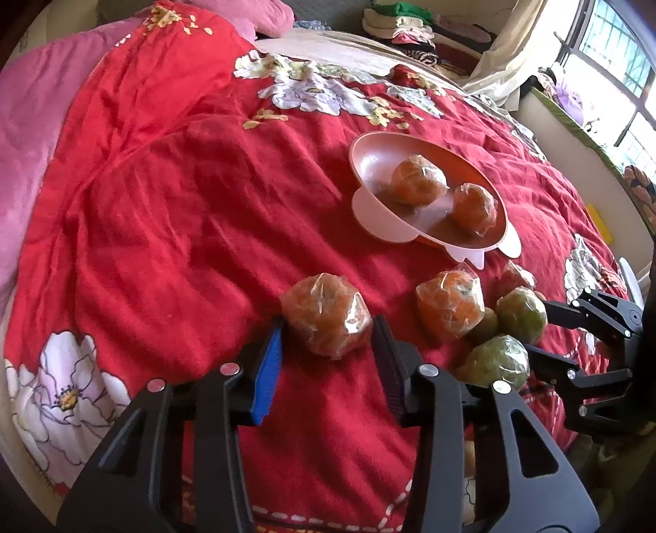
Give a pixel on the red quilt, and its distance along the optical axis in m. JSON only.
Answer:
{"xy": [173, 245], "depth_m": 0.135}

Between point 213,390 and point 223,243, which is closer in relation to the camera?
point 213,390

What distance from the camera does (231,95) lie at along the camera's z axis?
0.252 m

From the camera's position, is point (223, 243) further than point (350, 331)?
Yes

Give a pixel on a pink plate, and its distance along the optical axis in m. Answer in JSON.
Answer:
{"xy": [368, 206], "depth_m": 0.153}

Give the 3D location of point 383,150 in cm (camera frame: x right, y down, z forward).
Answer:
(5.1, -10.1, 20.8)

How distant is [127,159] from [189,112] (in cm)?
10.9

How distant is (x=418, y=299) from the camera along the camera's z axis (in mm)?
136

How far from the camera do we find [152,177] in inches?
6.12

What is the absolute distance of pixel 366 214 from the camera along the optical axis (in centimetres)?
15.0

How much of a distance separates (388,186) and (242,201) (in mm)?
113

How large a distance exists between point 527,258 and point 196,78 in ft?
1.375

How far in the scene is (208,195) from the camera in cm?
15.7

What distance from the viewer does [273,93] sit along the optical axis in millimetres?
252

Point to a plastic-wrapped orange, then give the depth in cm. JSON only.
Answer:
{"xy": [324, 307], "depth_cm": 10.5}

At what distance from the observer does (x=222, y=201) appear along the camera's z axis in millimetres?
155

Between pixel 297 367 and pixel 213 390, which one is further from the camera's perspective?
pixel 297 367

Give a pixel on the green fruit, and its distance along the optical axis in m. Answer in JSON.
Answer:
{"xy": [520, 313], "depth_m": 0.127}

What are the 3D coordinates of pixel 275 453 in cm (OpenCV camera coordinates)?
(-2.2, 8.0, 8.2)

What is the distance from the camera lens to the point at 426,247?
0.163m

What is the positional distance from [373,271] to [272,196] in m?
0.080
